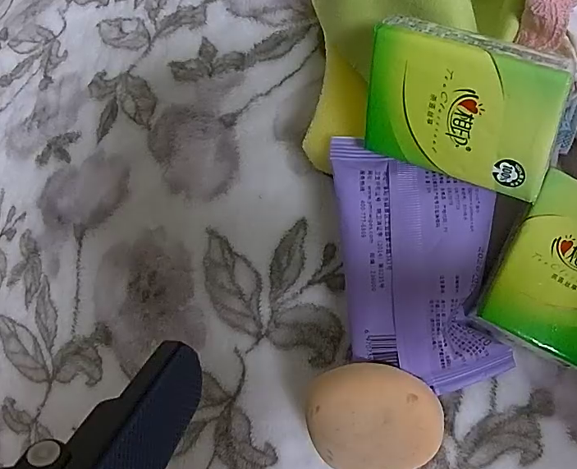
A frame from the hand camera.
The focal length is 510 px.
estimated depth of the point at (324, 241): 21.3 cm
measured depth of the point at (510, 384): 17.2 cm
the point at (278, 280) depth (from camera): 21.4 cm
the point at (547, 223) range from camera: 15.7 cm
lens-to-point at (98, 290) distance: 24.4 cm
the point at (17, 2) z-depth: 36.0 cm
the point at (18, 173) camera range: 28.9 cm
